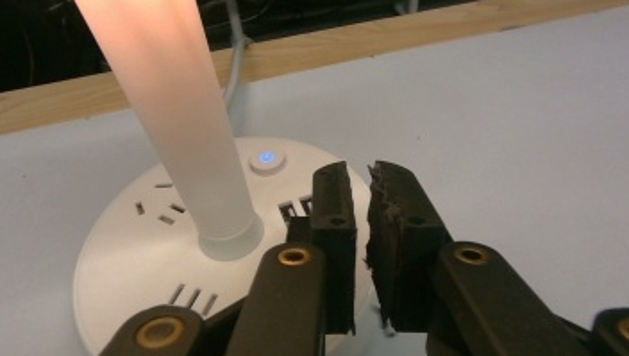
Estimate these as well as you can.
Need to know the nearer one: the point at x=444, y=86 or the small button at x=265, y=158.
the small button at x=265, y=158
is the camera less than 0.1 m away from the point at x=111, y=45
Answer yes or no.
yes
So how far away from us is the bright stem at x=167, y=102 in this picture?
about 0.093 m
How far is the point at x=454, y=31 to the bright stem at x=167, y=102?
about 0.315 m
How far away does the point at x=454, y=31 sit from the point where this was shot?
about 0.341 m
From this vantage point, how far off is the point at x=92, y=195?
about 0.209 m
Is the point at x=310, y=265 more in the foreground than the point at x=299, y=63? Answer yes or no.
yes
